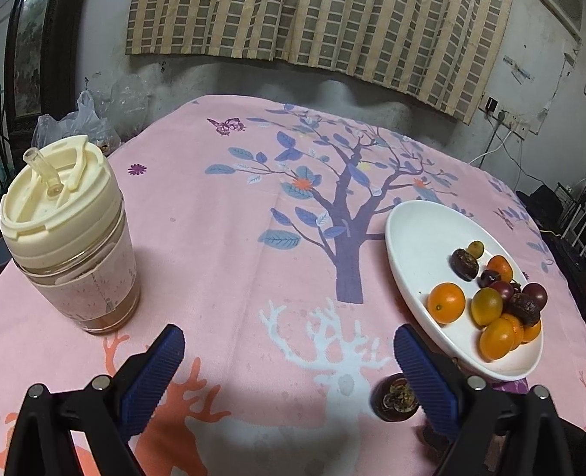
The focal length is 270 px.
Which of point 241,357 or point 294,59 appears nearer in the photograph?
point 241,357

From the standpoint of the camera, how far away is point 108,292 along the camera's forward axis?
0.425 feet

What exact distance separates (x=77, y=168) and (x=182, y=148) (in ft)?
0.86

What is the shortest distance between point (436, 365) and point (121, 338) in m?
0.20

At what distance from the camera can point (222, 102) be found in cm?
51.3

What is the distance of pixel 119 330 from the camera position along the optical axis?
160mm

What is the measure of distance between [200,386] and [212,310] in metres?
0.06

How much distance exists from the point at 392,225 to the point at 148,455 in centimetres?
29.6

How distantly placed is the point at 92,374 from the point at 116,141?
101.1 cm

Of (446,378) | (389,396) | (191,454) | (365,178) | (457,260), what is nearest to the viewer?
(446,378)

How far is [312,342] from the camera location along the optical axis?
19.0 cm

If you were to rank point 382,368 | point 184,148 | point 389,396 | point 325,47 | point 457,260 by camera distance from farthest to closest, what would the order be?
point 325,47 > point 184,148 > point 457,260 > point 382,368 > point 389,396

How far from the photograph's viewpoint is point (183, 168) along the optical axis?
313 millimetres

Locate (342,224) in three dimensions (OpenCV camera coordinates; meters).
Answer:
(0.057, -0.016, 0.299)

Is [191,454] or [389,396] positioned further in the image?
[389,396]

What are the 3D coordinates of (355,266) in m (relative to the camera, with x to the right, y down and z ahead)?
(0.061, 0.027, 0.255)

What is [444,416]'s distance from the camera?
0.06 meters

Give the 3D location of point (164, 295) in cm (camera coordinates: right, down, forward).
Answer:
(-10.1, 4.4, 18.8)

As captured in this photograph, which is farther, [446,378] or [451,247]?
[451,247]

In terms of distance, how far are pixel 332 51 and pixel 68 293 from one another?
95.6cm

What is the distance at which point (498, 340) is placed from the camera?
0.18 m

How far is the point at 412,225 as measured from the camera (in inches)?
12.07

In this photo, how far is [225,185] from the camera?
12.07 inches
